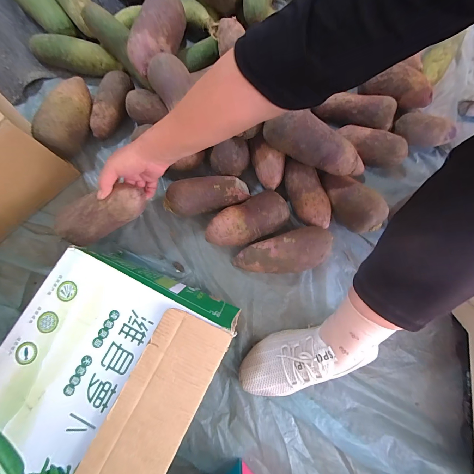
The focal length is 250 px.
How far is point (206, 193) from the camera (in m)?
0.423
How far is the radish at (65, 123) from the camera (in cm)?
47.4
